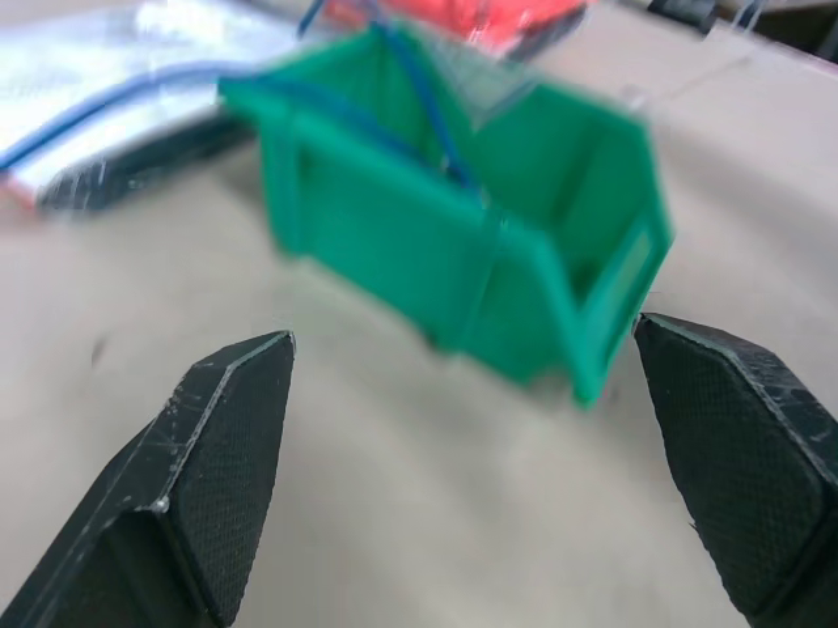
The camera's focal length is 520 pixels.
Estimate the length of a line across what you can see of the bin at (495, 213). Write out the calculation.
Physical span ≈ 19.2 cm
Edges: (220, 89), (650, 284)
Span in pixels = √((650 − 220)² + (284 − 89)²) = 472 px
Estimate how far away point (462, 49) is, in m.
0.24
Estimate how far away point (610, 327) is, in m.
0.20
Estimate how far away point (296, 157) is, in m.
0.21
